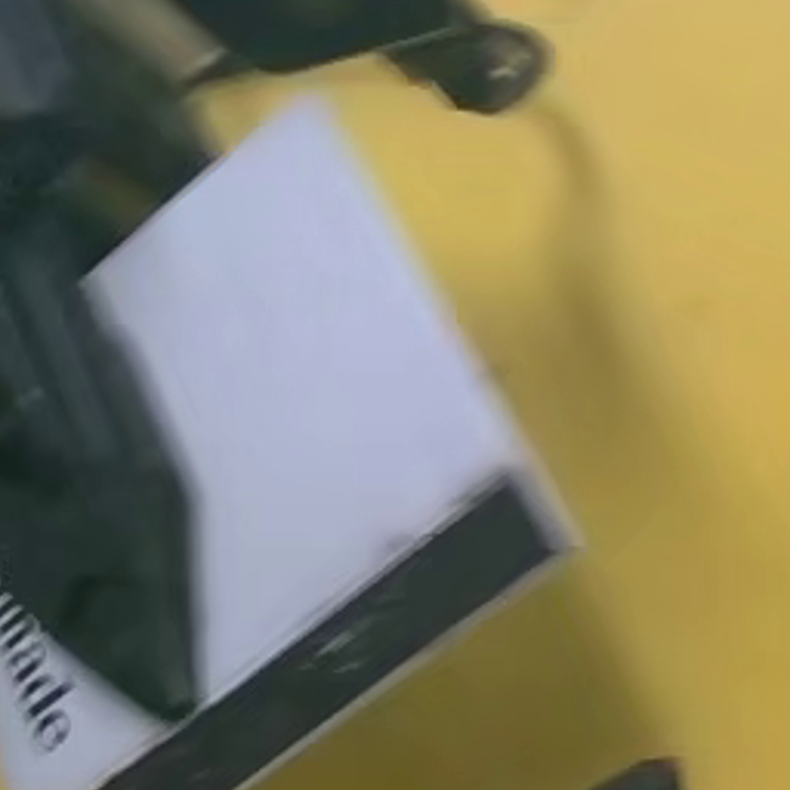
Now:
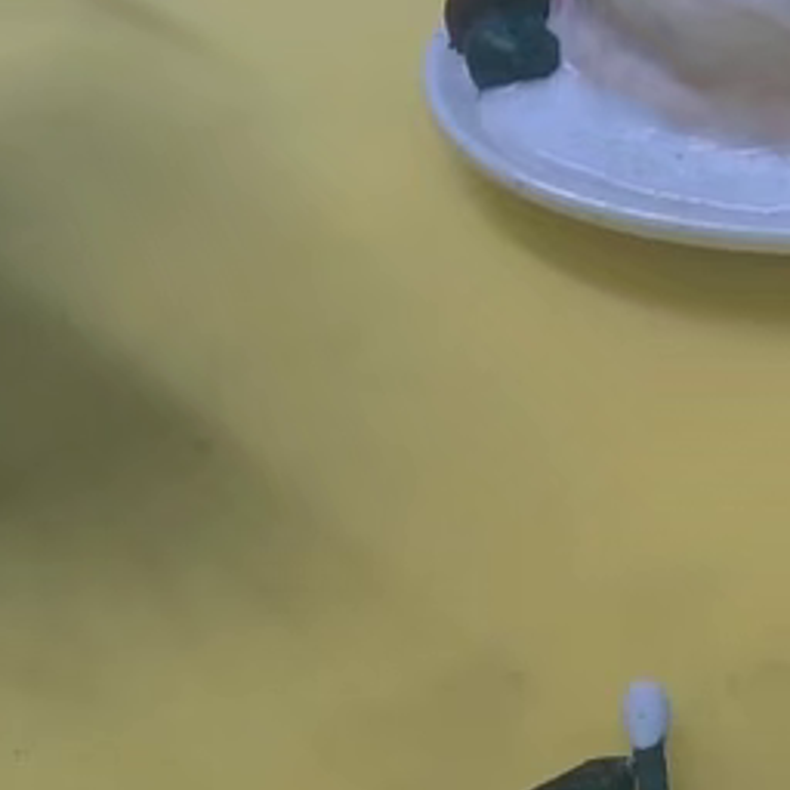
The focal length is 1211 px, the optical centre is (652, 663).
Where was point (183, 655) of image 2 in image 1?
out of view
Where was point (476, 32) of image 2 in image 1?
out of view
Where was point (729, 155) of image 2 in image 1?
out of view
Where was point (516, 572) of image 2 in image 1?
out of view
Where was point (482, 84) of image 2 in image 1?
out of view
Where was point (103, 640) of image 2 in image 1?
out of view
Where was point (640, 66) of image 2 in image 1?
out of view
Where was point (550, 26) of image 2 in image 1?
out of view
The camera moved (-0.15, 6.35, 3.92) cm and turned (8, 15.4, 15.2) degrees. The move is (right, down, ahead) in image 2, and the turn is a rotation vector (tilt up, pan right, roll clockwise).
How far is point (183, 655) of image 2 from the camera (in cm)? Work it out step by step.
In image 1: out of view, so can't triangulate
Depth ≈ 12.0 cm
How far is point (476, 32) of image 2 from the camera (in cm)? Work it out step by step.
In image 1: out of view, so can't triangulate
Depth ≈ 17.7 cm
